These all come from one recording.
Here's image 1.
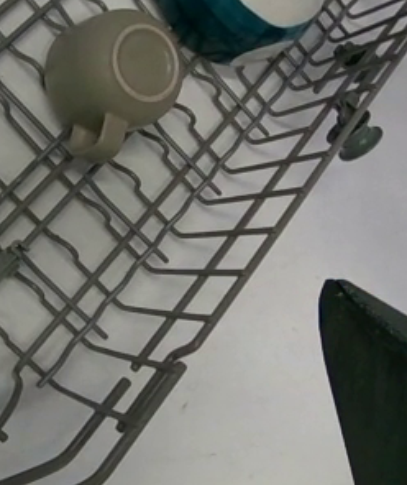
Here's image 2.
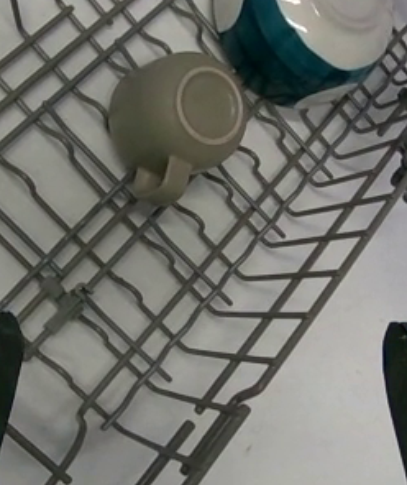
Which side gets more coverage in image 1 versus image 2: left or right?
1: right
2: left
1: right
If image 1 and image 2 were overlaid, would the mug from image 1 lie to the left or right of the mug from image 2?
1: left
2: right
1: left
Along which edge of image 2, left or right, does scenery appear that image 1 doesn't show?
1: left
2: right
1: left
